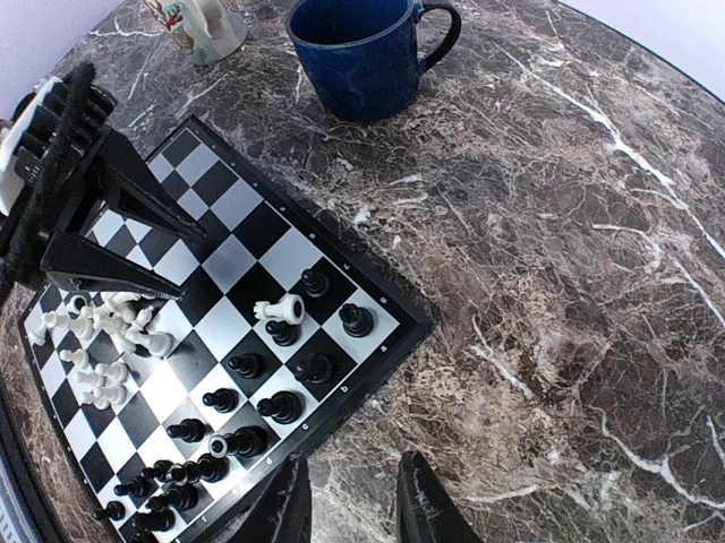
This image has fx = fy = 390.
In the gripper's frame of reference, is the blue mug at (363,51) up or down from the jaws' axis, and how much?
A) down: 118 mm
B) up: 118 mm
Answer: B) up: 118 mm
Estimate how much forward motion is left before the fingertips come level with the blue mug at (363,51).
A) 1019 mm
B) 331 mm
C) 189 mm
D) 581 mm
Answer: C) 189 mm
